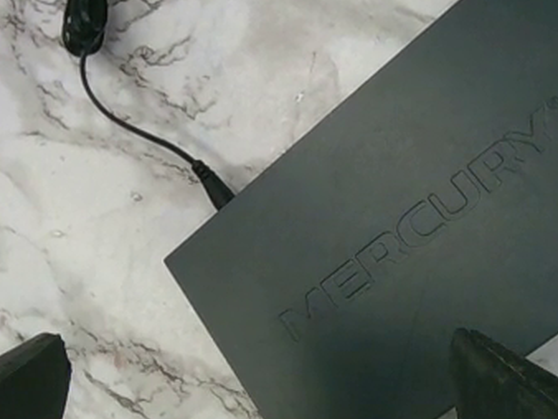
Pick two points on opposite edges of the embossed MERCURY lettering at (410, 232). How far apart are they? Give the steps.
Physical size ≈ 10.3 cm
Opposite edges: (286, 329), (552, 122)
Size in pixels = √((552 − 286)² + (329 − 122)²) = 337 px
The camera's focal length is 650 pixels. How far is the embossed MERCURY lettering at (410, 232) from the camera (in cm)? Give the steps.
Distance = focal length × physical size ÷ size in pixels = 650 × 10.3 ÷ 337 = 19.9 cm
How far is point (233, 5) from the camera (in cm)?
26.4
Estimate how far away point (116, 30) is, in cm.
28.6
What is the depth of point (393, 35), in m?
0.237
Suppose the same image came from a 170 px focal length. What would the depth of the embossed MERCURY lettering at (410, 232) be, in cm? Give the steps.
Distance = focal length × physical size ÷ size in pixels = 170 × 10.3 ÷ 337 = 5.2 cm
